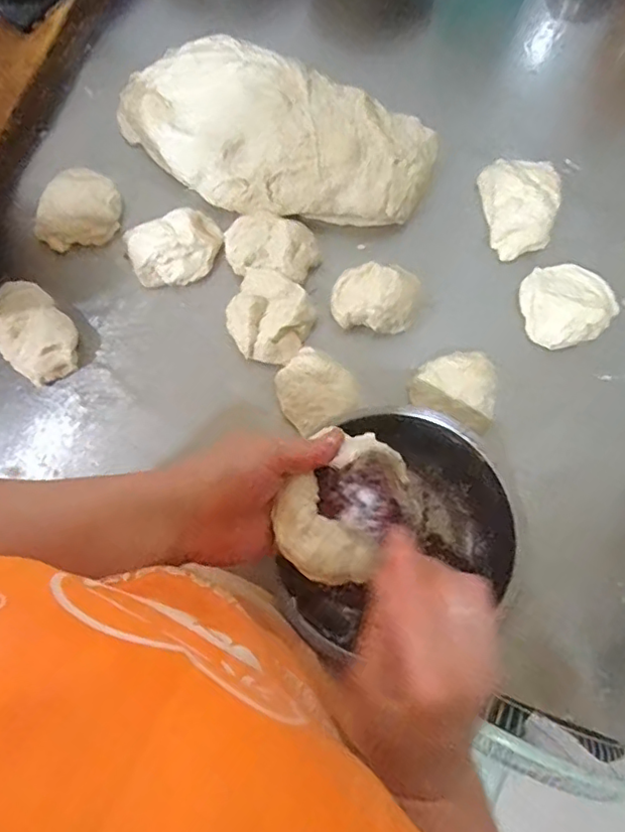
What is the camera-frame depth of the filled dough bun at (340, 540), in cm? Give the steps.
Edge pixels: (369, 433), (312, 581)
Actual span across the line of sight ≈ 10.8 cm
Apparent span = sqrt((369 - 312)^2 + (581 - 433)^2) = 159 px
Focal length ≈ 580 px
Distance from the camera = focal length * actual span / apparent span = 580 * 10.8 / 159 = 39.4 cm
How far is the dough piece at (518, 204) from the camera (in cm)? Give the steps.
Edge pixels: (513, 159), (513, 260)
Actual span across the line of sight ≈ 9.8 cm
Apparent span = 260 - 159 = 101 px
Distance from the camera = focal length * actual span / apparent span = 580 * 9.8 / 101 = 56.3 cm
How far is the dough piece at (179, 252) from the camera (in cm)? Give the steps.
Edge pixels: (132, 269), (222, 232)
Actual span across the line of sight ≈ 9.2 cm
Apparent span = sqrt((222 - 132)^2 + (269 - 232)^2) = 97 px
Distance from the camera = focal length * actual span / apparent span = 580 * 9.2 / 97 = 55.0 cm
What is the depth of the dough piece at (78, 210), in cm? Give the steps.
Edge pixels: (35, 211), (123, 211)
Actual span across the line of sight ≈ 8.4 cm
Apparent span = 123 - 35 = 88 px
Distance from the camera = focal length * actual span / apparent span = 580 * 8.4 / 88 = 55.4 cm
